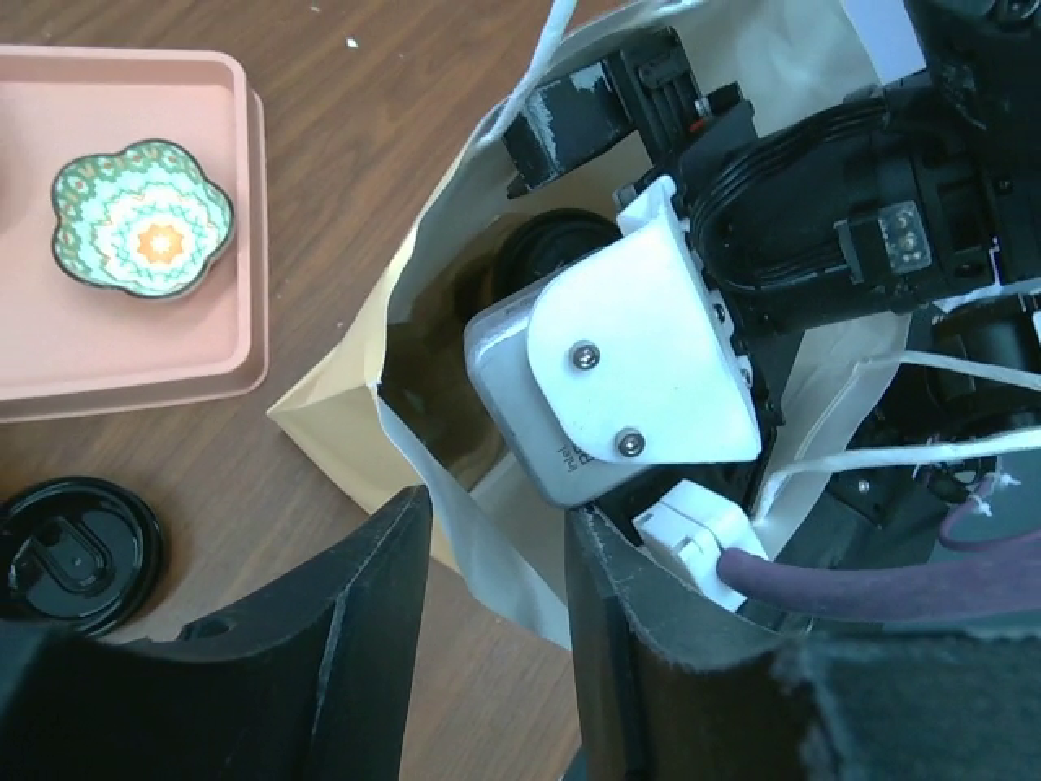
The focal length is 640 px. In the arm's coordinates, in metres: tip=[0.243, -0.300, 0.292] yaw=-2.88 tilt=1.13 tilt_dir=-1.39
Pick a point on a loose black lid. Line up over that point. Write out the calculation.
Loose black lid: at (74, 555)
Spot straight below the gripper: (434, 549)
Gap right in the image ≈ -0.201 m
Gap up in the image ≈ -0.008 m
Image right, in the arm's axes = (cos(yaw), sin(yaw)) = (cos(-2.88), sin(-2.88)) = (-0.966, -0.259)
Image up, in the arm's axes = (-sin(yaw), cos(yaw)) = (0.259, -0.966)
Move = gap right × image right + gap up × image up = -0.201 × (-0.966, -0.259) + (-0.008) × (0.259, -0.966) = (0.192, 0.060) m
Goal = tip + move = (0.243, -0.300) + (0.192, 0.060) = (0.435, -0.240) m
Length of the move = √(0.192² + 0.060²) = 0.201 m
Lined up before the move (within 0.02 m)? 0.201 ≥ 0.02, so no
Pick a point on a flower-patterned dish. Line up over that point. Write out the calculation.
Flower-patterned dish: at (142, 220)
Spot straight below the gripper: (434, 549)
Gap right in the image ≈ -0.194 m
Gap up in the image ≈ 0.196 m
Image right, in the arm's axes = (cos(yaw), sin(yaw)) = (cos(-2.88), sin(-2.88)) = (-0.966, -0.259)
Image up, in the arm's axes = (-sin(yaw), cos(yaw)) = (0.259, -0.966)
Move = gap right × image right + gap up × image up = -0.194 × (-0.966, -0.259) + 0.196 × (0.259, -0.966) = (0.238, -0.139) m
Goal = tip + move = (0.243, -0.300) + (0.238, -0.139) = (0.481, -0.439) m
Length of the move = √(0.238² + (-0.139)²) = 0.276 m
Lined up before the move (within 0.02 m)? 0.276 ≥ 0.02, so no
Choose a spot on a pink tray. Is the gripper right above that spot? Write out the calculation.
Pink tray: at (145, 366)
Spot straight below the gripper: (434, 549)
Gap right in the image ≈ -0.182 m
Gap up in the image ≈ 0.105 m
Image right, in the arm's axes = (cos(yaw), sin(yaw)) = (cos(-2.88), sin(-2.88)) = (-0.966, -0.259)
Image up, in the arm's axes = (-sin(yaw), cos(yaw)) = (0.259, -0.966)
Move = gap right × image right + gap up × image up = -0.182 × (-0.966, -0.259) + 0.105 × (0.259, -0.966) = (0.203, -0.054) m
Goal = tip + move = (0.243, -0.300) + (0.203, -0.054) = (0.446, -0.354) m
Length of the move = √(0.203² + (-0.054)²) = 0.210 m
Lined up (within 0.02 m)? 0.210 ≥ 0.02, so no
